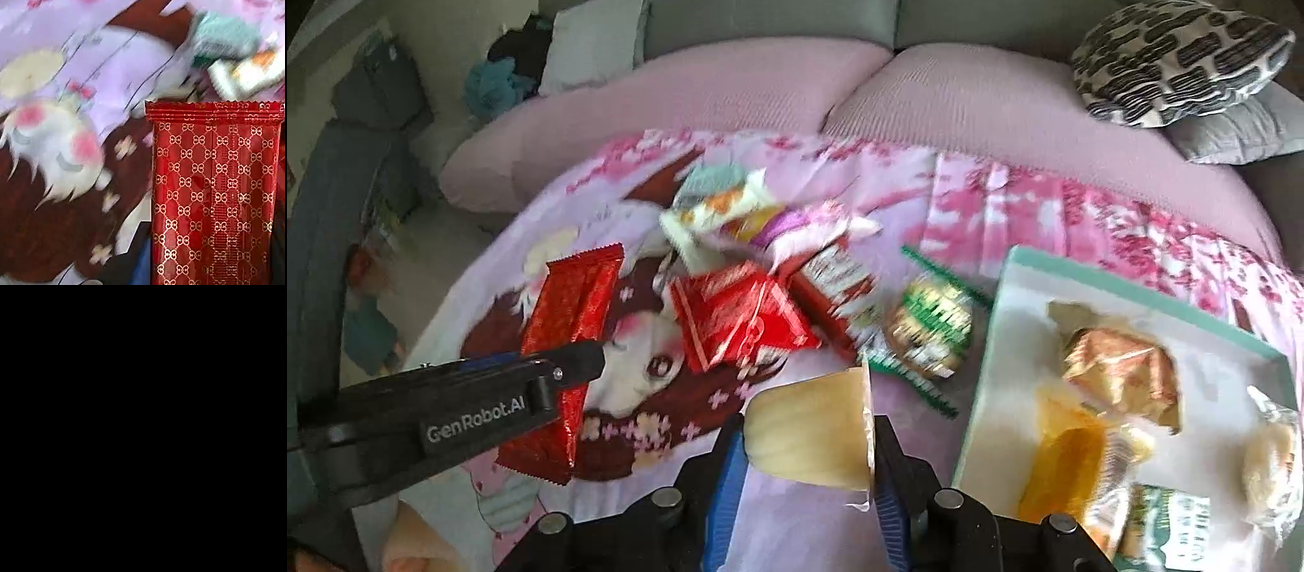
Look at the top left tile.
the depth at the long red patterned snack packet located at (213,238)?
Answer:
Looks like 4.1 inches.
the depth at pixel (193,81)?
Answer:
Looks like 9.7 inches.
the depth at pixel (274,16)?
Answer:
Looks like 12.0 inches.
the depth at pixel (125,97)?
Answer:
Looks like 9.4 inches.
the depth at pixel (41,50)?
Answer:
Looks like 10.6 inches.
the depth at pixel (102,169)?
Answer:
Looks like 8.5 inches.
